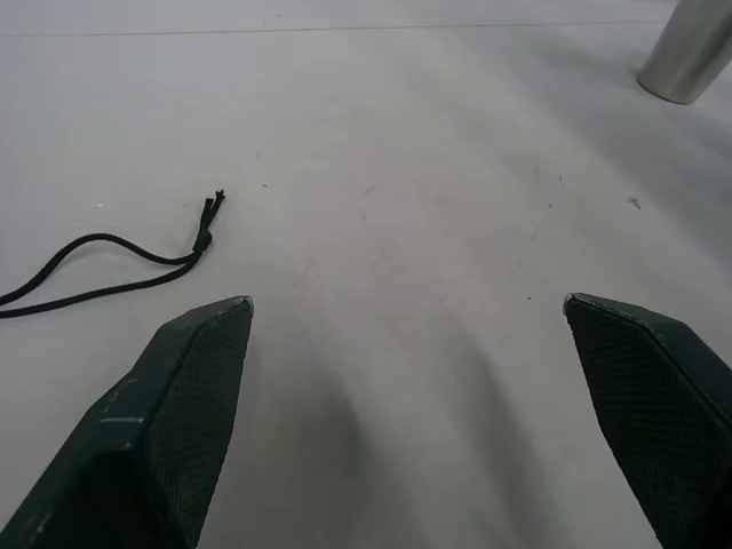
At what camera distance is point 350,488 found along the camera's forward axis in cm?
10.8

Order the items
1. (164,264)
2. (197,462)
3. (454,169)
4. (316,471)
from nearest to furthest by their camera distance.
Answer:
(197,462), (316,471), (164,264), (454,169)

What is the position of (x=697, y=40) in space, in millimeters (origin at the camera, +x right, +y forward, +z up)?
(208, 281, 149)

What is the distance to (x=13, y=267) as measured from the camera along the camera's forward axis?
0.426 feet

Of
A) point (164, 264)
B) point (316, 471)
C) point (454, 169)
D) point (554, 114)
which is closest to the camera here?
point (316, 471)

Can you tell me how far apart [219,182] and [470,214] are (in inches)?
3.89

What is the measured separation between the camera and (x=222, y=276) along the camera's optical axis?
0.467 feet

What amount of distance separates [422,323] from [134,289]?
0.289 feet

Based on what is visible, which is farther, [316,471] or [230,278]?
[230,278]

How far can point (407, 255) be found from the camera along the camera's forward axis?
0.533 feet

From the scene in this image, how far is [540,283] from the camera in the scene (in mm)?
163

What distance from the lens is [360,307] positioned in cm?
14.5

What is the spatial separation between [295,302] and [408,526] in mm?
70

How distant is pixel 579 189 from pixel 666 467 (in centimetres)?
16.3

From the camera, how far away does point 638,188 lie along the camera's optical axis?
0.215 m

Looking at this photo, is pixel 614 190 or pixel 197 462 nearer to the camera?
pixel 197 462

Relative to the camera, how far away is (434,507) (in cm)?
10.9

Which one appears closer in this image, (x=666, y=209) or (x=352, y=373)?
(x=352, y=373)

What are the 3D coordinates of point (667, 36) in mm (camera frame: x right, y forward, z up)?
(198, 294, 160)

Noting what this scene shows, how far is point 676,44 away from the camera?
0.948ft

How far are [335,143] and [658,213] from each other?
150 mm

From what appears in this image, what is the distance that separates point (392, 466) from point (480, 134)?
0.555 ft

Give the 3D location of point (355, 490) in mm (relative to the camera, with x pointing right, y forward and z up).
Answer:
(-3, 108, -52)
